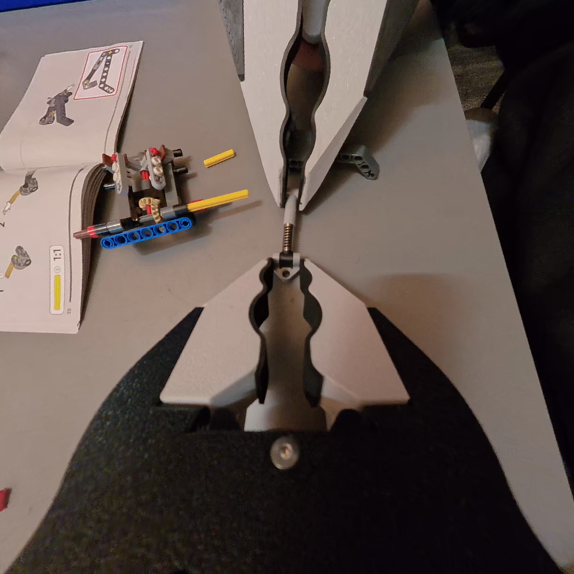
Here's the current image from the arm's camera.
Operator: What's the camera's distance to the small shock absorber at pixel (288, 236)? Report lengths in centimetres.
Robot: 14.8 centimetres
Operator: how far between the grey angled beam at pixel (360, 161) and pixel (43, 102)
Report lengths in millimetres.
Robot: 284 millimetres
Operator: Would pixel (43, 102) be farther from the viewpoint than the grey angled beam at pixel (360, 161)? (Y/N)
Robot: Y
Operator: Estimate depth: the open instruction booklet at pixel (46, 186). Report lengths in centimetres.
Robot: 16.9 centimetres
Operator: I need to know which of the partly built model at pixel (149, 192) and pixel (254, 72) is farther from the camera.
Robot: The partly built model at pixel (149, 192)
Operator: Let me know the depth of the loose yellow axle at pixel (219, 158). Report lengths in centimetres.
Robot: 17.9 centimetres
